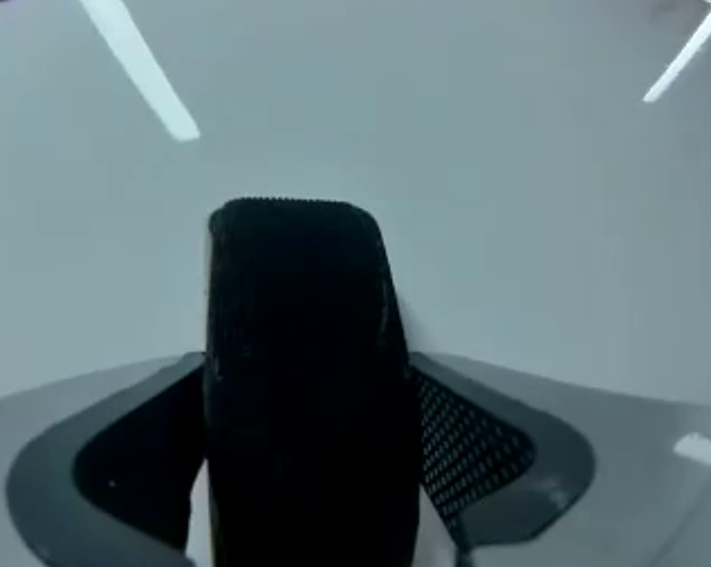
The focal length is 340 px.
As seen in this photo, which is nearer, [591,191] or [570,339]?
[570,339]

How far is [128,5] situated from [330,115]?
0.174 m

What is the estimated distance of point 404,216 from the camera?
143 mm

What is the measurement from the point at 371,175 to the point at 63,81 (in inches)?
7.33

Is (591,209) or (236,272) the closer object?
(236,272)

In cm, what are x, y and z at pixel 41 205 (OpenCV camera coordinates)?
(-14.4, -2.8, 11.4)

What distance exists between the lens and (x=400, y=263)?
0.138 m

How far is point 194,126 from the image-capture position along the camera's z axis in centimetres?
13.5

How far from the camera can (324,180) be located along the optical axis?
0.461 feet

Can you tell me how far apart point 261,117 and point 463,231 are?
0.107 meters

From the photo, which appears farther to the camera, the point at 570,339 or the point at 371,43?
the point at 371,43

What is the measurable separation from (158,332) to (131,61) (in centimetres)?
15.3

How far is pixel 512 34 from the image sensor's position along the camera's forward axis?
18.8 cm

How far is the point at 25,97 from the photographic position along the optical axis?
121mm

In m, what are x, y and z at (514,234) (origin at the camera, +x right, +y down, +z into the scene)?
(0.073, -0.020, 0.150)

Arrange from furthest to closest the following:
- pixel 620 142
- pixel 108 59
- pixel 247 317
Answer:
1. pixel 620 142
2. pixel 108 59
3. pixel 247 317

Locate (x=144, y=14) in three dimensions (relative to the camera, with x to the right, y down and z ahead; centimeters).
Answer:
(-13.5, -16.8, 14.5)

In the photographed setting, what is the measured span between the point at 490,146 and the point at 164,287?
0.165 m

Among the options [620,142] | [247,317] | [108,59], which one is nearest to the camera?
[247,317]

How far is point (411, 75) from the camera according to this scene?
0.163 meters

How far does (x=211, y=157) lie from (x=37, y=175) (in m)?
0.093

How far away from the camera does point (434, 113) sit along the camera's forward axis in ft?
0.519

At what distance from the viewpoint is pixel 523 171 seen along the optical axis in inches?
6.28
